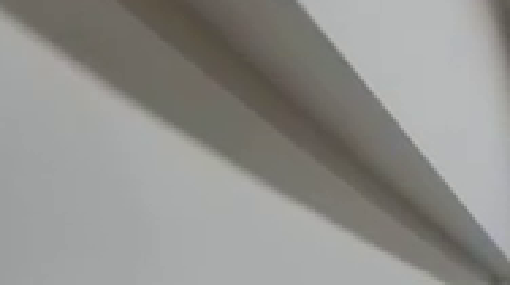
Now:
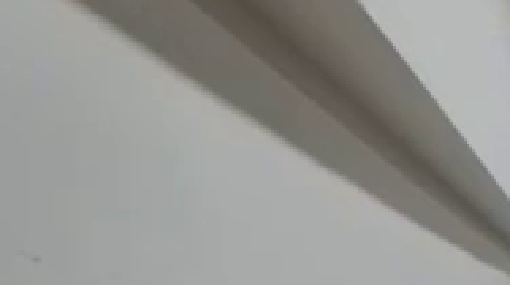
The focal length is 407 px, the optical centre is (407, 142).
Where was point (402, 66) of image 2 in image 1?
[362, 87]
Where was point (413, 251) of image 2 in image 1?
[378, 278]
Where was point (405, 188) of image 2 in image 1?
[369, 213]
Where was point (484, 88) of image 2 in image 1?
[452, 109]
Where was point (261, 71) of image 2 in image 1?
[212, 92]
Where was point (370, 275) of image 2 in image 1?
out of view
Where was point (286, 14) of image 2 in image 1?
[239, 32]
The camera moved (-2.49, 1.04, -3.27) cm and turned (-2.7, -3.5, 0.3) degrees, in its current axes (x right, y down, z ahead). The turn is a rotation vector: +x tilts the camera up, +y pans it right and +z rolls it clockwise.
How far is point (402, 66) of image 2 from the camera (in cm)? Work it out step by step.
Same point in image 1: (362, 87)
Lens distortion: small
Without the rotation = (362, 87) rotated by (2.7, 3.5, -0.3) degrees = (386, 68)
Disparity in x = 386 - 402 = -16 px
Pixels from centre = 386 - 407 = -21 px
Depth = (focal length × move right - pixels from centre × move ahead) / disparity = (407 × (-2.49) - (-21) × (-3.27)) / (-16) = (-1013.43 - 68.67) / (-16) = -1082.1 / (-16) = 67.6 cm
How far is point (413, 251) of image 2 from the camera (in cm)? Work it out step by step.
Same point in image 1: (378, 278)
Lens distortion: small
Without the rotation = (378, 278) rotated by (2.7, 3.5, -0.3) degrees = (404, 257)
Disparity in x = 404 - 413 = -9 px, too small to triangulate
Depth by eye ≈ 102.0 cm
